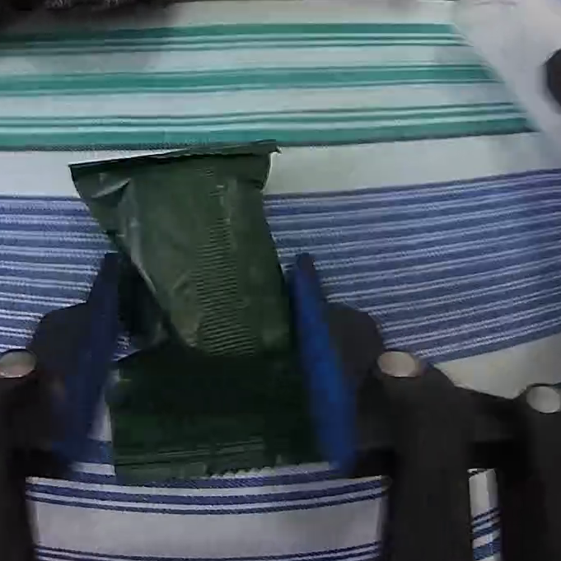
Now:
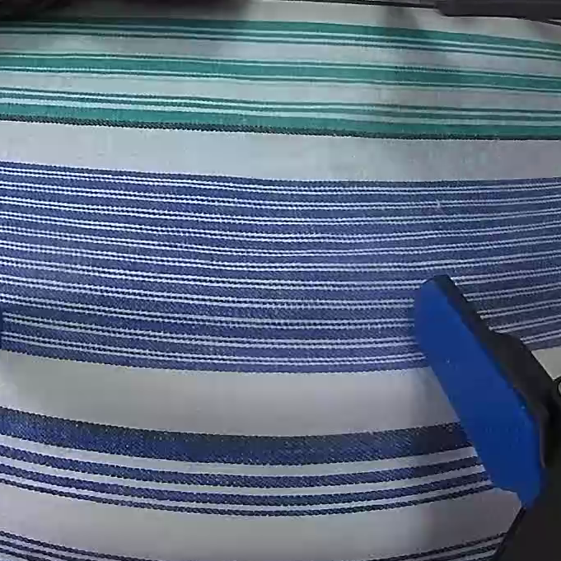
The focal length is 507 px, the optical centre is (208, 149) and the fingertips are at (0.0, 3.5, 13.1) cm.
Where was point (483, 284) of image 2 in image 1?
[404, 294]
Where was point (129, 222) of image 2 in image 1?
[65, 247]
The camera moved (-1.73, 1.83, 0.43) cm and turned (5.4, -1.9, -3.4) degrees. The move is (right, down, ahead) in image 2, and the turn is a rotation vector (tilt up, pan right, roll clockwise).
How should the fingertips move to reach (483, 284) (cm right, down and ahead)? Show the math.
Same point in image 1: (404, 294)
Lens distortion: large, but it has little effect on this depth
Without the rotation = (404, 294) rotated by (-5.4, 1.9, 3.4) degrees = (420, 362)
Shift in y = 362 - 284 = 78 px
Pixels from centre = 362 - 149 = 213 px
Depth = (focal length * move down - pixels from centre * move ahead) / shift = (507 * 1.83 - 213 * 0.43) / 78 = (927.81 - 91.59) / 78 = 836.22 / 78 = 10.7 cm
Right of the camera ≈ 6.7 cm
Down from the camera ≈ 3.3 cm
Offset = (right, down, depth) - fingertips = (6.7, 3.3, 10.7) - (0.0, 3.5, 13.1) = (6.7, -0.2, -2.4) cm
Between the fingers? no
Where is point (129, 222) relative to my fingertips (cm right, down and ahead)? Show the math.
Same point in image 1: (65, 247)
Lens distortion: small
Without the rotation = (65, 247) rotated by (-5.4, 1.9, 3.4) degrees = (73, 288)
Shift in y = 288 - 222 = 66 px
Pixels from centre = 288 - 149 = 139 px
Depth = (focal length * move down - pixels from centre * move ahead) / shift = (507 * 1.83 - 139 * 0.43) / 66 = (927.81 - 59.77) / 66 = 868.04 / 66 = 13.2 cm
Right of the camera = (x - centre x) * depth / focal length = (129 - 208) * 13.2 / 507 = -2.1 cm
Down from the camera = (y - centre y) * depth / focal length = (222 - 149) * 13.2 / 507 = 1.9 cm
Offset = (right, down, depth) - fingertips = (-2.1, 1.9, 13.2) - (0.0, 3.5, 13.1) = (-2.1, -1.6, 0.1) cm
Between the fingers? maybe
